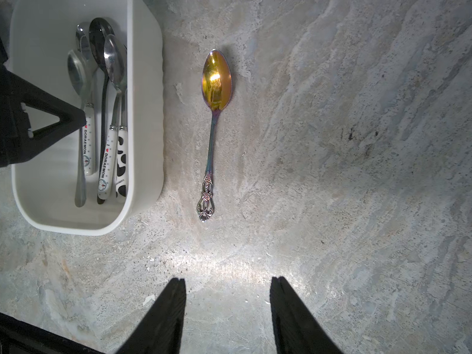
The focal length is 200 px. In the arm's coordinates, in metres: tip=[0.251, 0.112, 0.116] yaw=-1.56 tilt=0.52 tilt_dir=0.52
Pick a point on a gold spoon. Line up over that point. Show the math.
Gold spoon: at (216, 80)
Where the gripper would land: (252, 226)
Offset right in the picture ≈ -0.034 m
Offset up in the picture ≈ 0.133 m
Picture right, in the arm's axes = (cos(yaw), sin(yaw)) = (cos(-1.56), sin(-1.56)) = (0.011, -1.000)
Picture up, in the arm's axes = (-sin(yaw), cos(yaw)) = (1.000, 0.011)
Move = offset right × picture right + offset up × picture up = -0.034 × (0.011, -1.000) + 0.133 × (1.000, 0.011) = (0.133, 0.035) m
New position = tip + move = (0.251, 0.112) + (0.133, 0.035) = (0.384, 0.147) m
Length of the move = √(0.133² + 0.035²) = 0.138 m
Lined up before the move (within 0.02 m)? 0.138 ≥ 0.02, so no
